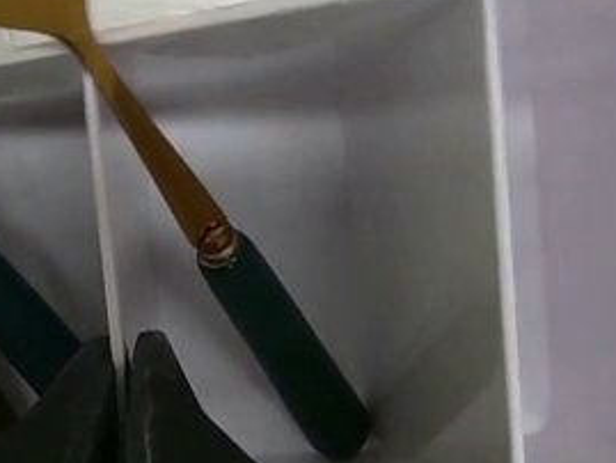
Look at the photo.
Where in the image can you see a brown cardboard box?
not visible

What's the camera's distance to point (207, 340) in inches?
8.5 inches

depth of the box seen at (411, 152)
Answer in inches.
7.4 inches

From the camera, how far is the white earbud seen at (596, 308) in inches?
not in frame

